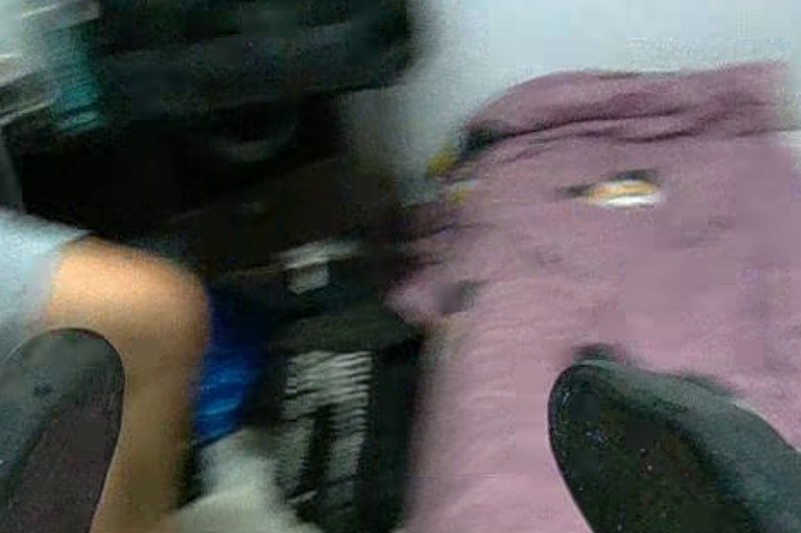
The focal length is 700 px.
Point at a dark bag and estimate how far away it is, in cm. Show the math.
Position in the image: (222, 17)
Endpoints: (89, 28), (406, 8)
Size in the image = √((406 - 89)² + (28 - 8)²) = 318 px
True size ≈ 41.7 cm
Distance = focal length · true size / size in the image = 700 · 41.7 / 318 = 91.8 cm
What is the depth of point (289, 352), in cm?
102.7
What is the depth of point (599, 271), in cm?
80.0
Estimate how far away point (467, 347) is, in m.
0.754
